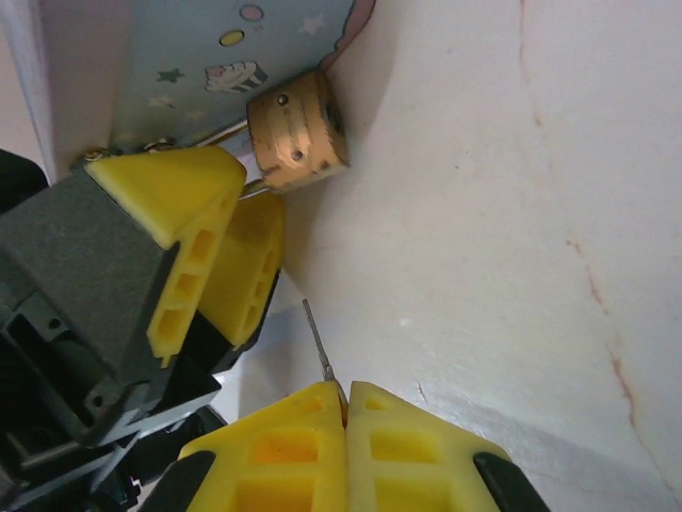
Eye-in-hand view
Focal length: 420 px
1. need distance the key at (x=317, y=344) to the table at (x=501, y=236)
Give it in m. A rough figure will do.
about 0.10 m
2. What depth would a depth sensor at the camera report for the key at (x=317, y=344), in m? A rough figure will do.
about 0.17 m
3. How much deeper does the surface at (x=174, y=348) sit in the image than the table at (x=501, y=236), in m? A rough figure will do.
about 0.03 m
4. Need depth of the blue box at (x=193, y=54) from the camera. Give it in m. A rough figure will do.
about 0.10 m
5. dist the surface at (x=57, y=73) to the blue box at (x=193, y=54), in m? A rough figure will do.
about 0.03 m
